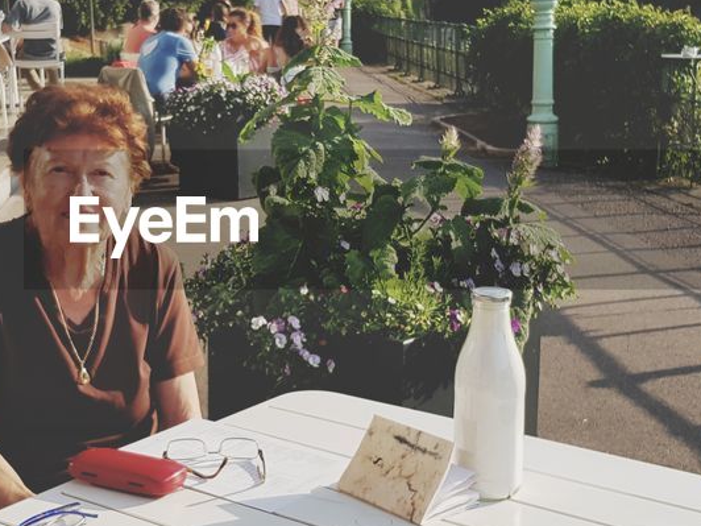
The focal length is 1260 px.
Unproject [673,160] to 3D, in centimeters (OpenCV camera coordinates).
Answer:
(293, -94, 1160)

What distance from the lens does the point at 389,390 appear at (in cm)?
337

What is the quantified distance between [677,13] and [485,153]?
2477 mm

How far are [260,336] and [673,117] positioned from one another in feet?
29.4

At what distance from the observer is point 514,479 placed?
2084 mm

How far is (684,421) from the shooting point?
4.94 m

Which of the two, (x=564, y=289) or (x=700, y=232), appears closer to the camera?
(x=564, y=289)

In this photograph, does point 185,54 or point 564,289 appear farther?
point 185,54

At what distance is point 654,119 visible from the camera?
1186 cm

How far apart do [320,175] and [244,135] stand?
658 mm

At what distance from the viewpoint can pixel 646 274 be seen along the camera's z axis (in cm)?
758

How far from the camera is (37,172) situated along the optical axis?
2636mm

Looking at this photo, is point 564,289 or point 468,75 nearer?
point 564,289

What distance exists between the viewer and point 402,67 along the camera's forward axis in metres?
29.2

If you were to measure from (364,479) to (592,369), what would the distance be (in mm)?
3720

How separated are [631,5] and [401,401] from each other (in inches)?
406

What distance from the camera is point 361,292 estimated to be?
3.44 m

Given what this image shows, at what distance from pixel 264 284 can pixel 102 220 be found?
0.96m

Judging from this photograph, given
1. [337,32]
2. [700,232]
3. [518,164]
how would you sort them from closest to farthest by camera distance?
[518,164] < [337,32] < [700,232]

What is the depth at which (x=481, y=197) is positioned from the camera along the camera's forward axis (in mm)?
3743

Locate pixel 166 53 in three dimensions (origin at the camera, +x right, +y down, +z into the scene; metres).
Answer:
(-1.54, -1.76, 10.42)

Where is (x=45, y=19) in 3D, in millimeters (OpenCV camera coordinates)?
(-3492, -2791, 14119)

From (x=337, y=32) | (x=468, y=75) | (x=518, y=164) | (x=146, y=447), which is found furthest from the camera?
(x=468, y=75)
